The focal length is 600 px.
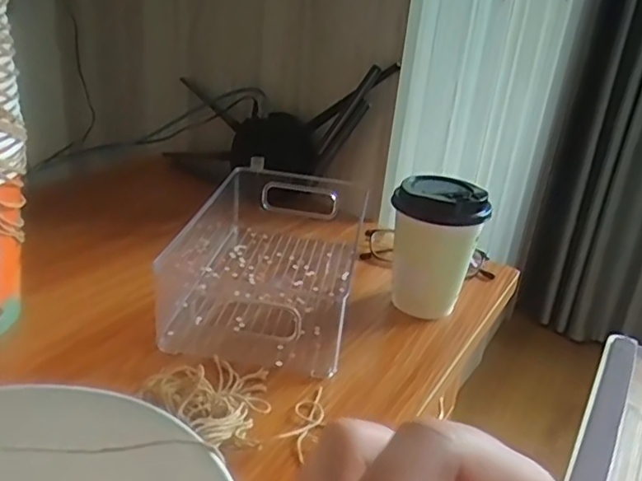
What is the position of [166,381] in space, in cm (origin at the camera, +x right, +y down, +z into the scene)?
(-10.8, 9.9, 42.4)

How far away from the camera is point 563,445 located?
140.9 cm

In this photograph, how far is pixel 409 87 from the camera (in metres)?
0.742

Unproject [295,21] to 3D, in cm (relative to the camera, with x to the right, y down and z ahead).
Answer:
(-3.1, -26.9, 73.9)

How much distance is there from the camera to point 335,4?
70.8 cm

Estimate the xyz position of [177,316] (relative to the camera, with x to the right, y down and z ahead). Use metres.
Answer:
(-0.122, 0.065, 0.514)

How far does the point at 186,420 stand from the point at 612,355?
1022 mm

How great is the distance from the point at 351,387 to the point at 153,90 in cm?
60.1

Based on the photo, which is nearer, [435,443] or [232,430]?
[435,443]

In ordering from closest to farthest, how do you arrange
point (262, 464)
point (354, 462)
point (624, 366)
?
point (354, 462), point (262, 464), point (624, 366)

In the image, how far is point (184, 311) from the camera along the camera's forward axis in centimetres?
52.3

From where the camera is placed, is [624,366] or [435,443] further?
[624,366]

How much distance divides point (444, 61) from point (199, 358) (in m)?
0.552

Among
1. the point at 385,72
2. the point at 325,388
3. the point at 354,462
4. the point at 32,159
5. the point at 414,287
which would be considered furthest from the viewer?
the point at 32,159

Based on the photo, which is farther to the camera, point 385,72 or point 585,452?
point 585,452

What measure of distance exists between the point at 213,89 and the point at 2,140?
1.457 feet

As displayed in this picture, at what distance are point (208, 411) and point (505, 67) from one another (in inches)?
36.97

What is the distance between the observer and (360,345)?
1.722ft

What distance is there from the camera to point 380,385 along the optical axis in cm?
46.9

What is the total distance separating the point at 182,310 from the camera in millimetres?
524

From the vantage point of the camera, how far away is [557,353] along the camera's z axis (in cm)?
151.2

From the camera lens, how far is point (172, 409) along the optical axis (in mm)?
407

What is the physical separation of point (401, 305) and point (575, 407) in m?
1.018
